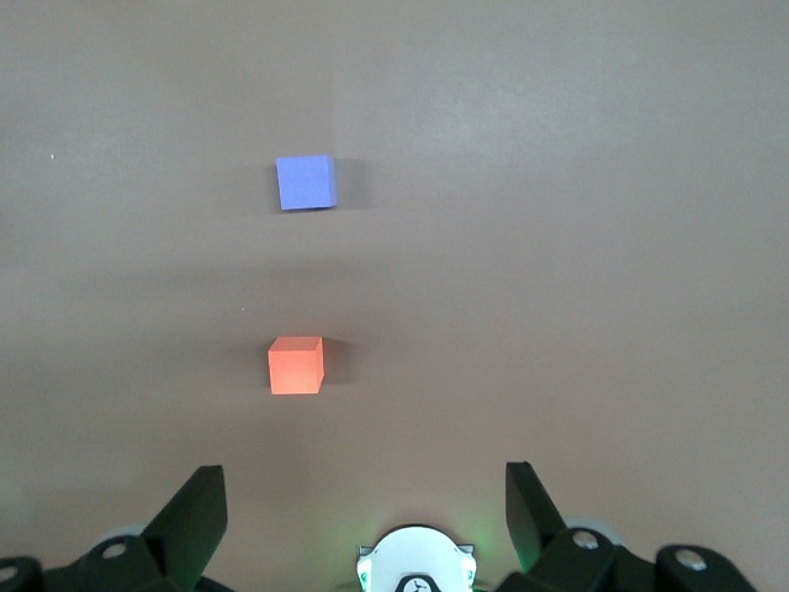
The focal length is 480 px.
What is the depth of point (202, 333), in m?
0.67
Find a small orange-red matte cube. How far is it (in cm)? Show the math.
Location: (294, 357)
Edges: (296, 337), (296, 394)
Size in pixels = 394 - 337 = 57 px
True size ≈ 7.7 cm
Distance = focal length * true size / size in pixels = 480 * 7.7 / 57 = 64.8 cm
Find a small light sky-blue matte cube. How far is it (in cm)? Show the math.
Location: (308, 188)
Edges: (279, 184), (334, 180)
Size in pixels = sqrt((334 - 279)^2 + (184 - 180)^2) = 55 px
True size ≈ 6.7 cm
Distance = focal length * true size / size in pixels = 480 * 6.7 / 55 = 58.5 cm
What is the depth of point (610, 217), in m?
0.62
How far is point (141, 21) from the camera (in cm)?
57.2
